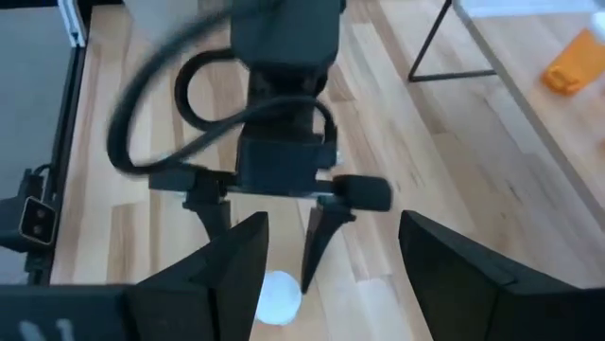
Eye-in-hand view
how should u move the fingers to reach the orange bottle near (577,69) (side, height, depth)
Right by 9.9 in / up by 1.8 in / forward by 8.5 in
